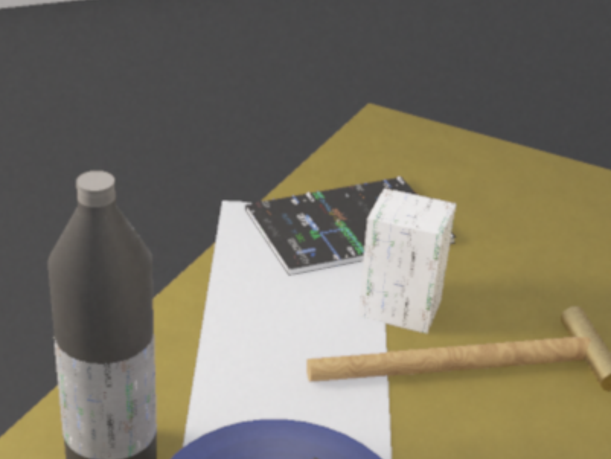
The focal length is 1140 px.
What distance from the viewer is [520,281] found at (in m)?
1.366

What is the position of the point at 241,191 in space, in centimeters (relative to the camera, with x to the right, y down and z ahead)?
(-16.7, -9.9, 297.9)

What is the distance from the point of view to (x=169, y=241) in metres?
2.769

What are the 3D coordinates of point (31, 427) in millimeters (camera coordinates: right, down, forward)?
(-271, 196, 1110)

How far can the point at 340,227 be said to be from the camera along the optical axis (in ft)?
4.660

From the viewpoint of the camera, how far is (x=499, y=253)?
4.630 ft

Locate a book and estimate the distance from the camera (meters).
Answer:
[322,224], 1.424 meters

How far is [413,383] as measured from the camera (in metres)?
1.202

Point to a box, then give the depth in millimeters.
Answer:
(406, 259), 1229 millimeters

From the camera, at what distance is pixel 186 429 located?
3.679 feet

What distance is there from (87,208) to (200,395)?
323 millimetres

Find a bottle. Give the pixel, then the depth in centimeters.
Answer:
(104, 342), 94.9 centimeters

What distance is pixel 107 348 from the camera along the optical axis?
3.128 feet

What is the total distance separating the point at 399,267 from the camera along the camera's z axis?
48.69 inches
